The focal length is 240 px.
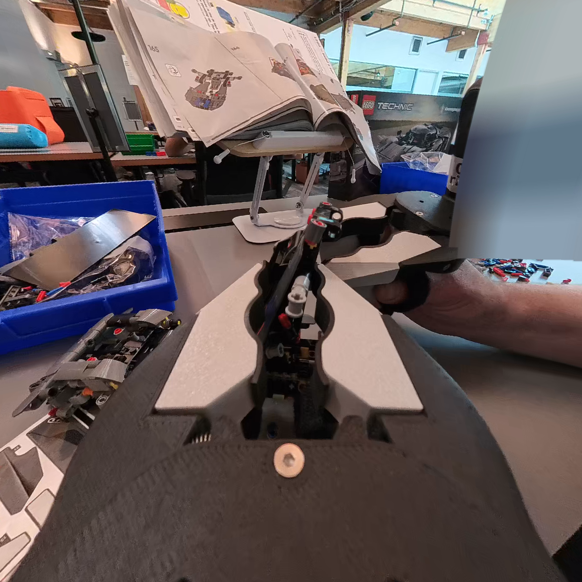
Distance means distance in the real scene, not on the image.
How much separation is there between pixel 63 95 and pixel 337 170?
6694mm

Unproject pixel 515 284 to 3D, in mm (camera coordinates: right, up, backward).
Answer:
(211, 6, -230)

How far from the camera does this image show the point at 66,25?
454.4cm

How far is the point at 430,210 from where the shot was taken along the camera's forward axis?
0.194 metres

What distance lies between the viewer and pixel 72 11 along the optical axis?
462.5 cm

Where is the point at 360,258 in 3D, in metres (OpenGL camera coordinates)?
(0.044, 0.021, -0.155)

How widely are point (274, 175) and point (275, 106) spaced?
1.097 meters

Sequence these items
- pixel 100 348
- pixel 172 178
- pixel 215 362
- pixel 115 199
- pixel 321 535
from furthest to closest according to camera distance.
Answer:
pixel 172 178 > pixel 115 199 > pixel 100 348 > pixel 215 362 > pixel 321 535

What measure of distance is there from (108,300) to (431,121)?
0.903 metres

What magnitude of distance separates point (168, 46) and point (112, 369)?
0.422 meters

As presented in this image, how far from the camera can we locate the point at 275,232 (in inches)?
20.11

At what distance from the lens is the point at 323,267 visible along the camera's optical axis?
4.95 inches

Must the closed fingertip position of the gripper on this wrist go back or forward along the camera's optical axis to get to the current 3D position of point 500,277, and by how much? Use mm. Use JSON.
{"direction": "forward", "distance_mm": 235}

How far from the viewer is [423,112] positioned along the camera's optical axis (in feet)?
2.242

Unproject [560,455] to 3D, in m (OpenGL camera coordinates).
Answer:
(0.196, -0.120, -0.178)

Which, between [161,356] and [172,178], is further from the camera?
[172,178]

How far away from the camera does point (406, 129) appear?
0.689 metres

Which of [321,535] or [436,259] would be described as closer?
[321,535]

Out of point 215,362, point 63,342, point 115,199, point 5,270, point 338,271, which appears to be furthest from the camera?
point 115,199

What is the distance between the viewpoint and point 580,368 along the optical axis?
0.242 m

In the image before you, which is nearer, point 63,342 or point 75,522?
point 75,522

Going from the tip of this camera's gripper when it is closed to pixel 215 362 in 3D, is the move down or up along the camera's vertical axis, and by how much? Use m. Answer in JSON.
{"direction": "down", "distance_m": 0.037}

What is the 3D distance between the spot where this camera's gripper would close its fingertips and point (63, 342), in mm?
269

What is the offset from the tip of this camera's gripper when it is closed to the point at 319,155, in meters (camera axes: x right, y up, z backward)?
(0.059, 0.267, -0.357)

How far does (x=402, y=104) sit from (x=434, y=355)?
0.700m

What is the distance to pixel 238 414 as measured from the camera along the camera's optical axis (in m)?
0.071

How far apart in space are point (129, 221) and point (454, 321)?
1.540 ft
